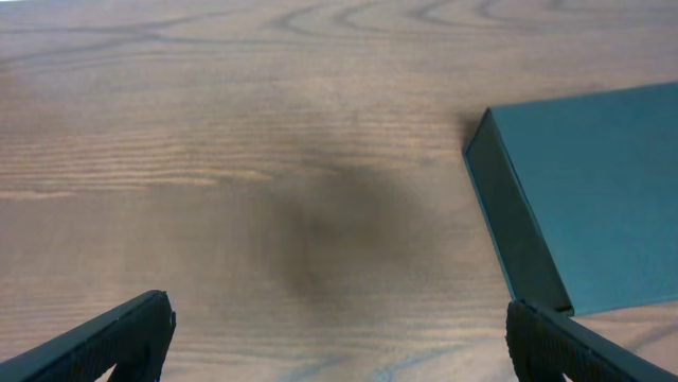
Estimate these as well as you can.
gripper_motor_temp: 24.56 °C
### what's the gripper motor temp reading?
24.56 °C

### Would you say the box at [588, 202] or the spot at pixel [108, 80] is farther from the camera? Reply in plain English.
The spot at pixel [108, 80] is the farther one.

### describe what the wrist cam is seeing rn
A dark green box-like object sits at the right on a brown wood-grain surface, with two black gripper fingers poking in at the bottom corners.

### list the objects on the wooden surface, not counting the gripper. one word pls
Box

